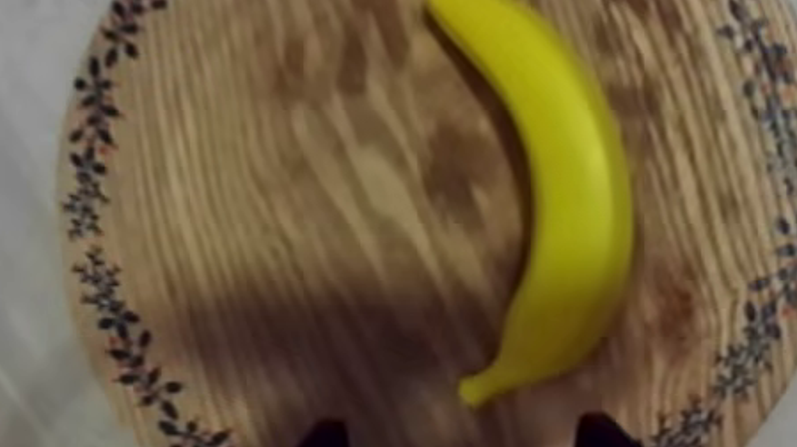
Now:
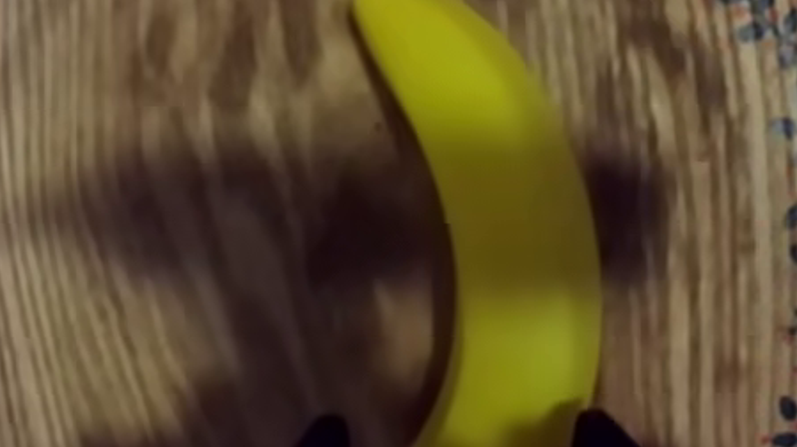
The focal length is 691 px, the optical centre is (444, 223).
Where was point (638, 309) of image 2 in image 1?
[655, 173]
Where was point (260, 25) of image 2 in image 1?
[364, 34]
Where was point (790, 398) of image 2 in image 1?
[781, 217]
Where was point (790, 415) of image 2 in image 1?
[785, 231]
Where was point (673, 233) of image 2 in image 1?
[666, 117]
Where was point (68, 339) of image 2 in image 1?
[249, 277]
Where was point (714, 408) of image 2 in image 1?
[728, 237]
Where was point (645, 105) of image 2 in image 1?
[629, 39]
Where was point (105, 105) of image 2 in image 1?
[262, 105]
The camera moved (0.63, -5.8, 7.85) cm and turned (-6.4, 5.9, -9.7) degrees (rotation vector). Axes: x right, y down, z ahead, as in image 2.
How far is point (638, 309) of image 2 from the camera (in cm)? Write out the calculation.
Match in image 1: (655, 173)
Lens distortion: too large to triangulate
Estimated depth: about 17.5 cm
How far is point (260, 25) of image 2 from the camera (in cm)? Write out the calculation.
Match in image 1: (364, 34)
Lens distortion: too large to triangulate
Estimated depth: about 17.5 cm
